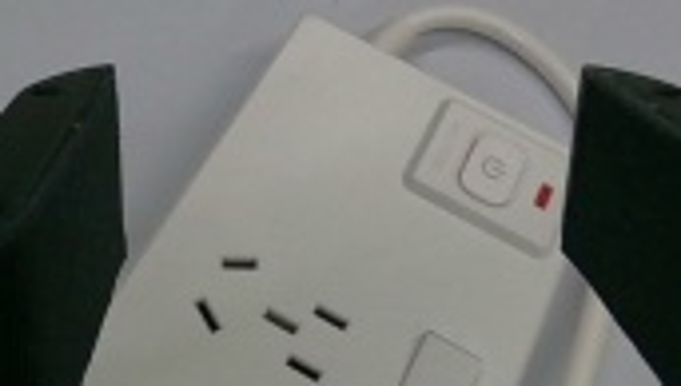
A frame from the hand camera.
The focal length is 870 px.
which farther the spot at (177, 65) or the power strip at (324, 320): spot at (177, 65)
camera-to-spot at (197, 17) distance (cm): 24.7
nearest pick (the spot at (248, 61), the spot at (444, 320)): spot at (444, 320)
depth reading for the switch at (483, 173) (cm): 21.2
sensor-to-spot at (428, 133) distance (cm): 21.6
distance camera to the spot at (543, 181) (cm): 21.5
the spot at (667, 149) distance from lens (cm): 9.1
